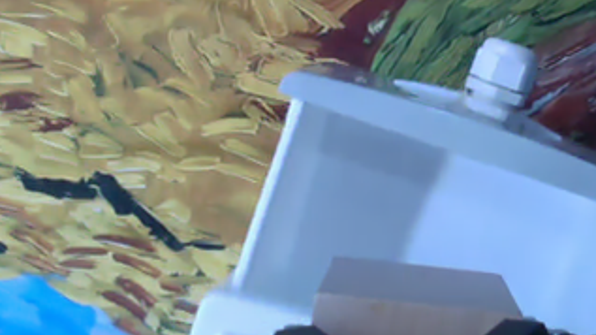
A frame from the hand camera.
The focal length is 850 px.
(1) Along the viewing direction, how far away is point <14, 288>? Use cm.
Solution: 58.8
(2) Depth of point <59, 315> from the viewer? Use cm.
Solution: 58.6
(3) What depth would a depth sensor at the camera report for the bare white tray located at <420, 211>? Use cm.
Solution: 43.2
